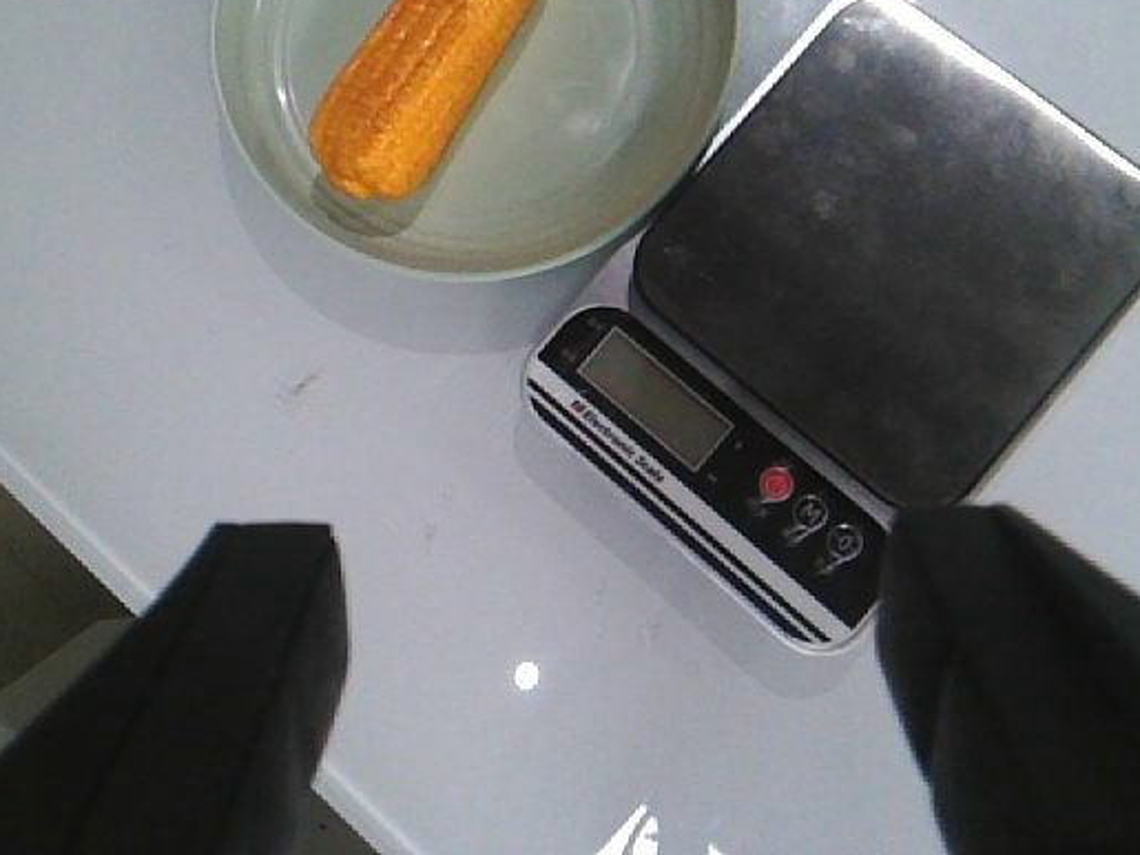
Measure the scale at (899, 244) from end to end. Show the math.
True span ≈ 19.3 cm
Opposite edges: (666, 527), (1028, 88)
Span in pixels = √((1028 − 666)² + (527 − 88)²) = 569 px
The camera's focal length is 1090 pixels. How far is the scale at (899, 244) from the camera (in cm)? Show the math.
Depth = focal length × true span / span in pixels = 1090 × 19.3 / 569 = 37.0 cm
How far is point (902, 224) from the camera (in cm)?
36.8
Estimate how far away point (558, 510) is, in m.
0.40
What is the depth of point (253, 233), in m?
0.42
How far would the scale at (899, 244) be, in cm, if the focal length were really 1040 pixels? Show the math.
Depth = focal length × true span / span in pixels = 1040 × 19.3 / 569 = 35.3 cm
